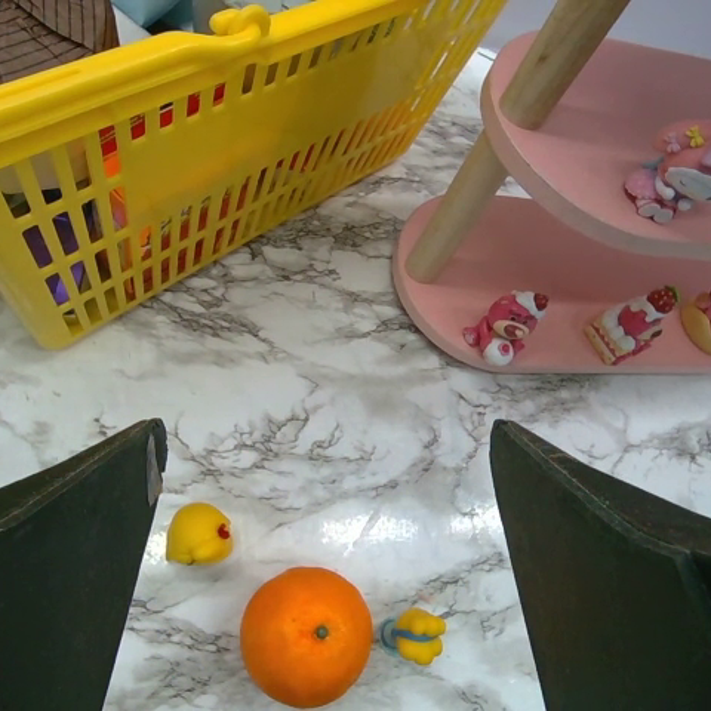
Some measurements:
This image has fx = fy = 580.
If the gripper slid straight sideways into the yellow toy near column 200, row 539, which side of the yellow toy, as the camera sees it, would take the hit, right or left?
A. left
B. right
B.

Which side of the yellow toy do I nudge, right or left, so it ends up closer to the middle of the image?
A. right
B. left
B.

